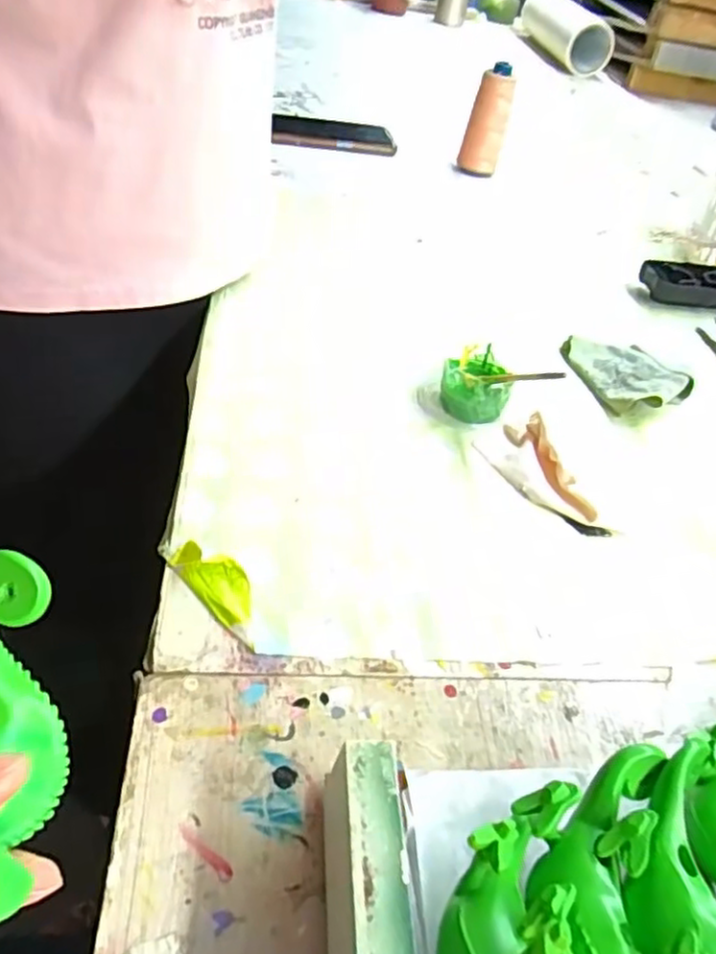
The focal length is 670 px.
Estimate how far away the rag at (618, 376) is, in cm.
52.2
